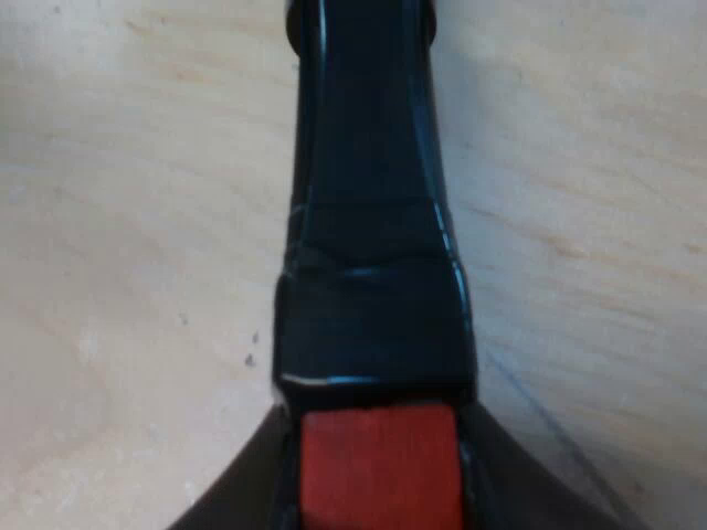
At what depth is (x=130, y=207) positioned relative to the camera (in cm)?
15.1

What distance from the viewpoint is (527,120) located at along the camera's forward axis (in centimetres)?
16.0

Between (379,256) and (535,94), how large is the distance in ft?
0.31

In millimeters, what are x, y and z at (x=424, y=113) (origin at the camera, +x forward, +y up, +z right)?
(101, 25, 9)

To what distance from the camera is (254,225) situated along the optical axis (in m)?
0.15

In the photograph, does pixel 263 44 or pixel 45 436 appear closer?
pixel 45 436

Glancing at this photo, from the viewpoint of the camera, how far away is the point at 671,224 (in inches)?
5.91

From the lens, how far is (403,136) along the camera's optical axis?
0.320 feet

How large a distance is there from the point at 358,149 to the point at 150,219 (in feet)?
0.23

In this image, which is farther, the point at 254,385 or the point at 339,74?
the point at 254,385

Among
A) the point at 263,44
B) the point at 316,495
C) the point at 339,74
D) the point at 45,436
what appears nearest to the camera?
the point at 316,495

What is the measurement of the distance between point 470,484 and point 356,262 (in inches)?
1.22

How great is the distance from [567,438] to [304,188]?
0.251 ft

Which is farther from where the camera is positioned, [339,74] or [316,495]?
[339,74]

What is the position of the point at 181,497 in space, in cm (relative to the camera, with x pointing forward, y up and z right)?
(12.9, -4.2, -3.4)

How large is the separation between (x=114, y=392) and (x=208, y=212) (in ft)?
0.14

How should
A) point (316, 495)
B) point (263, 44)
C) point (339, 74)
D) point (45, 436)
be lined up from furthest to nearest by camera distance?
point (263, 44) > point (45, 436) > point (339, 74) > point (316, 495)

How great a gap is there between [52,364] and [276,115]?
7.4 cm

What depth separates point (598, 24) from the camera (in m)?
0.17

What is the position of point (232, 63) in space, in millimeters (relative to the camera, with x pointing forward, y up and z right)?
(165, 52, -32)

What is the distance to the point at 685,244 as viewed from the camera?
0.487ft

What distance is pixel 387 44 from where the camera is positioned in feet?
0.34

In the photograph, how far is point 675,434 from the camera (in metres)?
0.13
